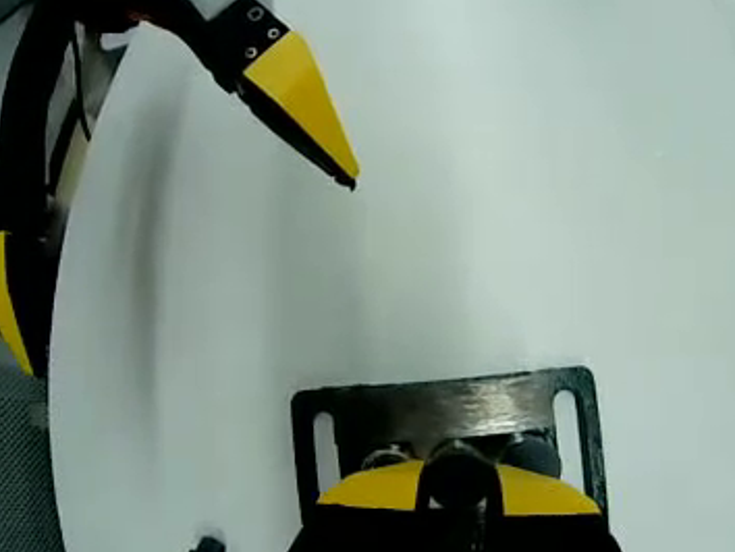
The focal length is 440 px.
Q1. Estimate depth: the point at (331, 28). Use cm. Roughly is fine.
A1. Its depth is about 27 cm.

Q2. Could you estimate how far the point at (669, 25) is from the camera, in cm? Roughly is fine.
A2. 23 cm, roughly.

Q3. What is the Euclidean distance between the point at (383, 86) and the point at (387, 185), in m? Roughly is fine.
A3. 0.07 m

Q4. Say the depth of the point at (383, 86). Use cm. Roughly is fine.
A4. Maybe 24 cm.

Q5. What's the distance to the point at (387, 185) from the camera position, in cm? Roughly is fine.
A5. Maybe 22 cm.

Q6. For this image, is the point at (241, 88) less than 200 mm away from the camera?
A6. Yes.

